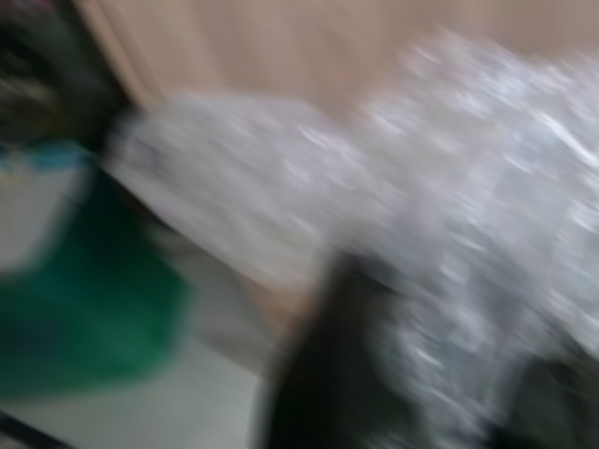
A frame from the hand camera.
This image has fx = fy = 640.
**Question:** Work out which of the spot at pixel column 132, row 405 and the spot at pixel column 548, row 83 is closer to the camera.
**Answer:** the spot at pixel column 548, row 83

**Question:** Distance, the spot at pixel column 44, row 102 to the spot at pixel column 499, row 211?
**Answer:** 105 cm

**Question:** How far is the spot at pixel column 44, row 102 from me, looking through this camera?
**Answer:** 103 cm

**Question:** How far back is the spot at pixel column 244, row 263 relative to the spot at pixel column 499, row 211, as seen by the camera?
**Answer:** 4 cm

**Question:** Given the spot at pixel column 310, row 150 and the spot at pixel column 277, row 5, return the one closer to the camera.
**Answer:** the spot at pixel column 310, row 150

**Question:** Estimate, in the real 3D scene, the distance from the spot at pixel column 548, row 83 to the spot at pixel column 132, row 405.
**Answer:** 94 cm

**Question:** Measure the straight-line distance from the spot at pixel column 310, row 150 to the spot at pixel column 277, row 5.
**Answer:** 41 cm

